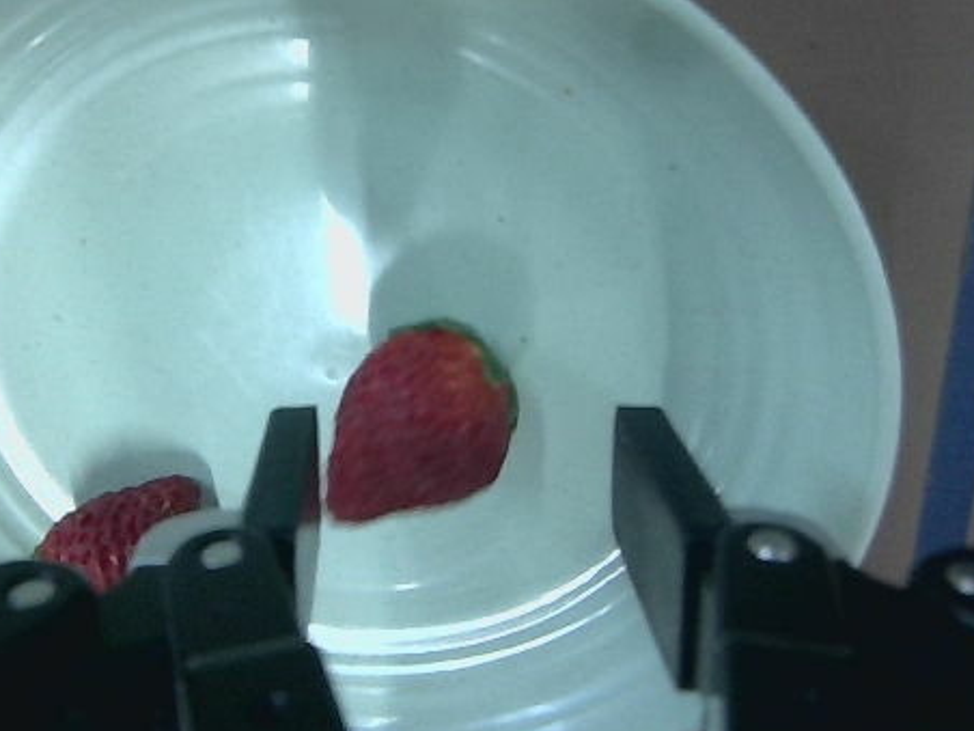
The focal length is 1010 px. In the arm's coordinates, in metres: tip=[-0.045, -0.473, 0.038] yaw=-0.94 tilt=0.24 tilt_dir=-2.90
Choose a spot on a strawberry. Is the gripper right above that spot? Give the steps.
Strawberry: pixel (429, 404)
Where the gripper would land: (476, 381)
Gap right in the image ~ -0.008 m
Gap up in the image ~ -0.002 m
Image right, in the arm's axes = (cos(yaw), sin(yaw)) = (cos(-0.94), sin(-0.94)) = (0.590, -0.808)
Image up, in the arm's axes = (-sin(yaw), cos(yaw)) = (0.808, 0.590)
Move = gap right * image right + gap up * image up = -0.008 * (0.590, -0.808) + (-0.002) * (0.808, 0.590) = (-0.006, 0.005) m
New position = tip + move = (-0.045, -0.473) + (-0.006, 0.005) = (-0.051, -0.468) m
Distance to move = sqrt((-0.006)**2 + 0.005**2) = 0.008 m
Lined up (within 0.02 m)? 0.008 < 0.02, so yes
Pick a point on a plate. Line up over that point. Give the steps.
Plate: pixel (210, 123)
Where the gripper would land: (476, 381)
Gap right in the image ~ -0.048 m
Gap up in the image ~ 0.043 m
Image right, in the arm's axes = (cos(yaw), sin(yaw)) = (cos(-0.94), sin(-0.94)) = (0.590, -0.808)
Image up, in the arm's axes = (-sin(yaw), cos(yaw)) = (0.808, 0.590)
Move = gap right * image right + gap up * image up = -0.048 * (0.590, -0.808) + 0.043 * (0.808, 0.590) = (0.006, 0.064) m
New position = tip + move = (-0.045, -0.473) + (0.006, 0.064) = (-0.039, -0.409) m
Distance to move = sqrt(0.006**2 + 0.064**2) = 0.064 m
Already lined up (within 0.02 m)? 0.064 >= 0.02, so no
